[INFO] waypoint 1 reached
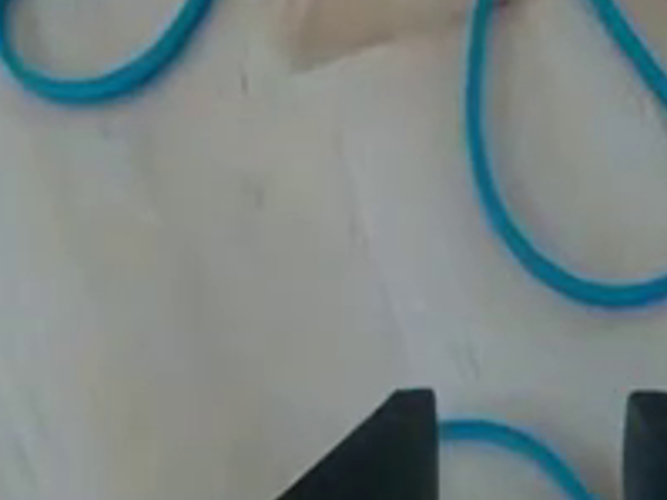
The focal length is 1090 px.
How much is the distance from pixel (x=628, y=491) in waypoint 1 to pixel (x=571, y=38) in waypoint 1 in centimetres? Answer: 6.7 centimeters
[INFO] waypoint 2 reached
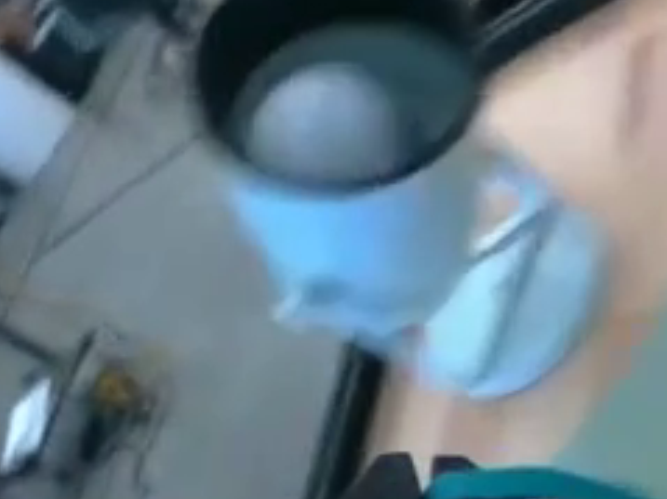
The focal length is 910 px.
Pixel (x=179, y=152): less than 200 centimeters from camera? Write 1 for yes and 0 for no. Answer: 0
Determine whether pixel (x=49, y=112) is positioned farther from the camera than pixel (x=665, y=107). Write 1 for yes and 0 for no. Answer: 1
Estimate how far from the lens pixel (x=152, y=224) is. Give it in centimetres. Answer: 381.9 centimeters
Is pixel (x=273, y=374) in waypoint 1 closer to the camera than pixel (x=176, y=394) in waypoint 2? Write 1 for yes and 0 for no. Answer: 1
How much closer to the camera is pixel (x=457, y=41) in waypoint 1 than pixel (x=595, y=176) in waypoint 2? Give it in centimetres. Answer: 31.2 centimeters
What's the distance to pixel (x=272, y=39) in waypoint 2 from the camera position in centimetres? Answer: 36.6 centimeters
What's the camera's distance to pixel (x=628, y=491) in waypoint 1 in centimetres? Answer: 10.1 centimeters
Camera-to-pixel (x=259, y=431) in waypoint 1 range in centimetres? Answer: 13.3 centimeters
